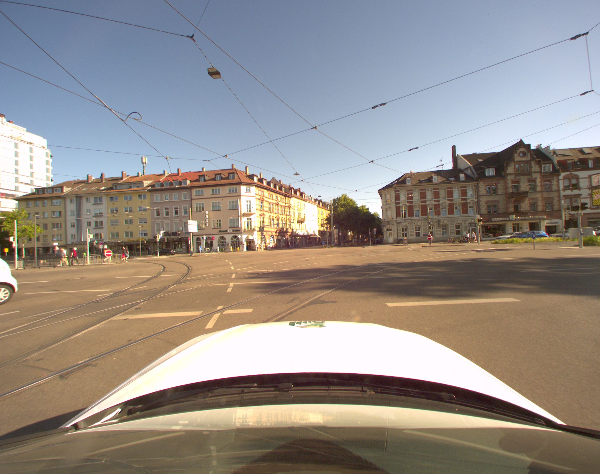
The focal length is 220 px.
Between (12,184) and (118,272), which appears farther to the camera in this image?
(12,184)

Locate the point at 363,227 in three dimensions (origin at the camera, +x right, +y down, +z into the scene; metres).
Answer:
(21.19, -2.81, 79.89)

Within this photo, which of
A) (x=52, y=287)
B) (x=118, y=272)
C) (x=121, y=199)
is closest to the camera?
(x=52, y=287)

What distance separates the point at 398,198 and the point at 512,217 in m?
19.7

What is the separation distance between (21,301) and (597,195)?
32.6 metres

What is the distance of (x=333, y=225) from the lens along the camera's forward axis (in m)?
59.6

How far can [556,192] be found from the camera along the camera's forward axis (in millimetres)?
41209

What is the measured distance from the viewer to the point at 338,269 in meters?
10.6

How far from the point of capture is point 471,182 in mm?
42274

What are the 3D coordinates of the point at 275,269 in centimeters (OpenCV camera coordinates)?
(-148, 173, 1168)

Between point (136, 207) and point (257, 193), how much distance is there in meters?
27.4

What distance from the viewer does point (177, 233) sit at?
48.6 m

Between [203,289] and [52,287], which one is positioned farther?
[52,287]

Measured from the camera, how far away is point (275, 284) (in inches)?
301

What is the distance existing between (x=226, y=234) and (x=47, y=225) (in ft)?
145

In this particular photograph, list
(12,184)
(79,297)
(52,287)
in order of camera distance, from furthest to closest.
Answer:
(12,184), (52,287), (79,297)

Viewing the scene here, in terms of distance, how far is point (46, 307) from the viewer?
6.01 meters

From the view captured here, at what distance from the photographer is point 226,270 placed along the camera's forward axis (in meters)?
12.0

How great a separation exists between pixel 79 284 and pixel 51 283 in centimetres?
221

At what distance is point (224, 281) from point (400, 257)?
11.2 m

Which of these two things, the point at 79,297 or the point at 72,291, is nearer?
the point at 79,297

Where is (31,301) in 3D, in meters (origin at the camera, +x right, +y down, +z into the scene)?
(-8.08, 1.93, 6.64)

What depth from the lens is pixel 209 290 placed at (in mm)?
7059
